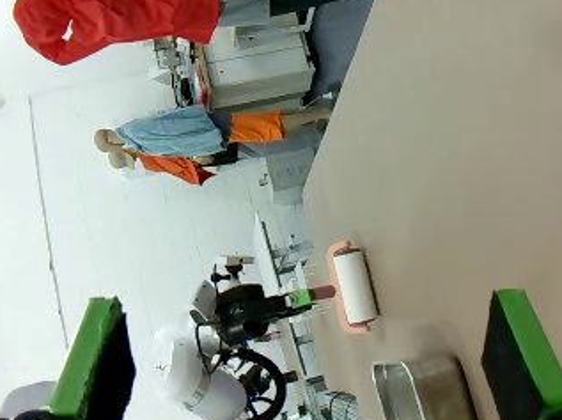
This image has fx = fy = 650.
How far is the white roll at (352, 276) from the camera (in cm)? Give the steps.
Real size ≈ 10.0 cm
Edge pixels: (346, 253), (363, 320)
Size in pixels = √((363 - 346)² + (320 - 253)²) = 69 px
Distance from the camera = focal length × real size / size in pixels = 650 × 10.0 / 69 = 94.2 cm
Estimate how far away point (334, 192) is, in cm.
102.2
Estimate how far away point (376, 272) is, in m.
0.861
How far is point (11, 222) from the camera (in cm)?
451.0
